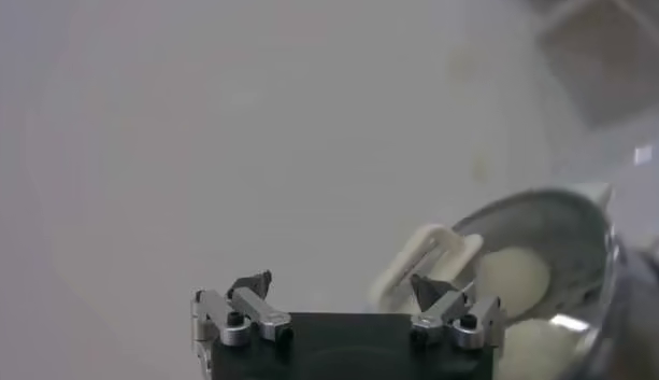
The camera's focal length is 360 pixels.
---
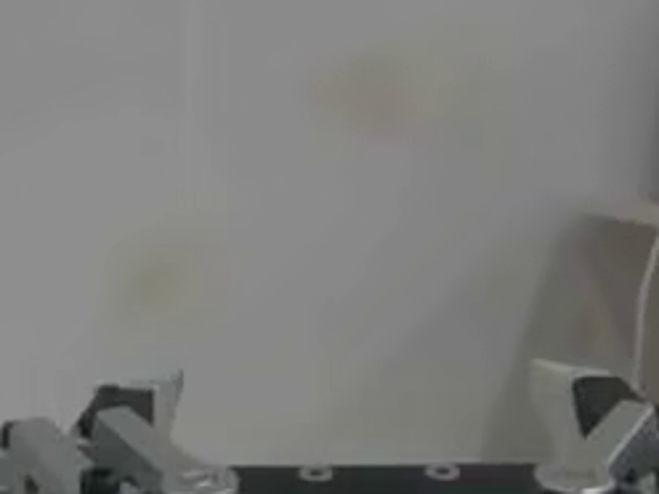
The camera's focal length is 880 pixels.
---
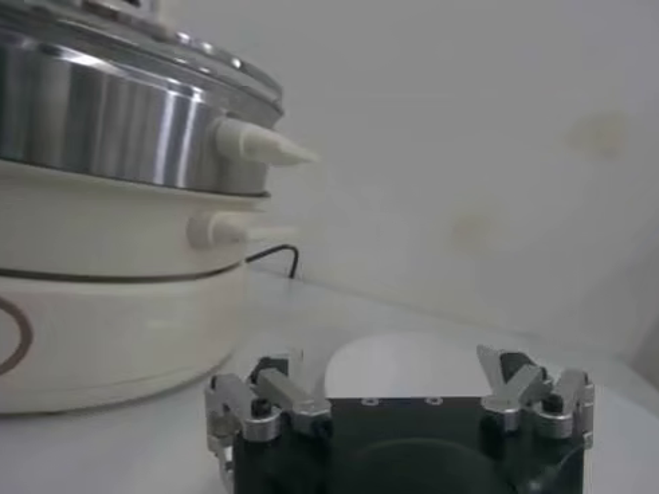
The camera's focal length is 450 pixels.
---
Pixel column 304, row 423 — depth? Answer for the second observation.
0.749 m

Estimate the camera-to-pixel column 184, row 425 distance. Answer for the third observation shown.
0.299 m

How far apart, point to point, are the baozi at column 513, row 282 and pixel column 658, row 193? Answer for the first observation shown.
0.466 m

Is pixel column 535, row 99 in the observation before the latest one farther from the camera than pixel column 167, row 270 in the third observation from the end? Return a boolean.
True

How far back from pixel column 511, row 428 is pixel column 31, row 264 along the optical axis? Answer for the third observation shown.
0.108 m

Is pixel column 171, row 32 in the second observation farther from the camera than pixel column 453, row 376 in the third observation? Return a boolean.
True

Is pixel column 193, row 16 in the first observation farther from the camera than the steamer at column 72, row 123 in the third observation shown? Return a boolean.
True

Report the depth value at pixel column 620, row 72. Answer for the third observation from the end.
0.852 m

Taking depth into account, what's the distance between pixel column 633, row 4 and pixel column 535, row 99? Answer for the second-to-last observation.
0.122 m

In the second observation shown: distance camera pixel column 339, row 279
0.736 m

